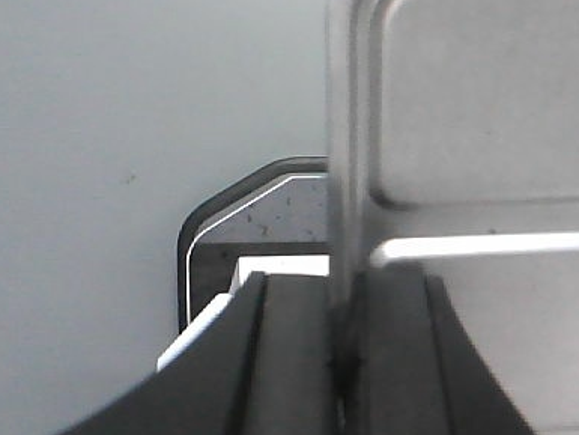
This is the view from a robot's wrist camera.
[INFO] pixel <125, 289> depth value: 104 cm
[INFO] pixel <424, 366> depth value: 10 cm
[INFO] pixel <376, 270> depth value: 13 cm
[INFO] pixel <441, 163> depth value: 13 cm
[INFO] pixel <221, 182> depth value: 97 cm
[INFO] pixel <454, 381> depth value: 9 cm
